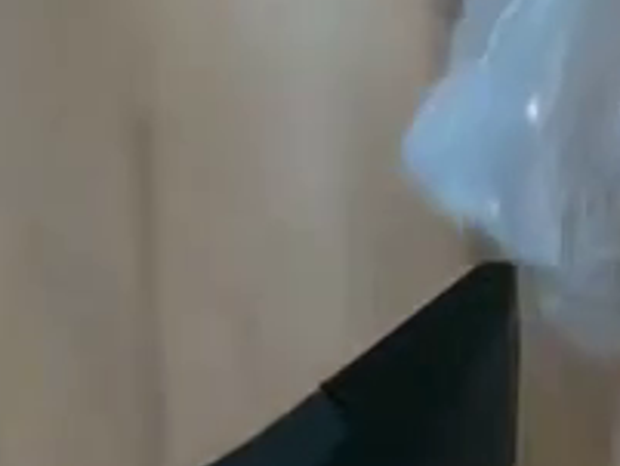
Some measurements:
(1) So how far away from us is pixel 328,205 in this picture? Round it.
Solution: 23 cm
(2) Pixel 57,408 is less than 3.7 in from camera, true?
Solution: No
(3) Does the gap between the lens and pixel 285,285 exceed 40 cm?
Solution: No
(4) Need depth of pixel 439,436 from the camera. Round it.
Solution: 7 cm
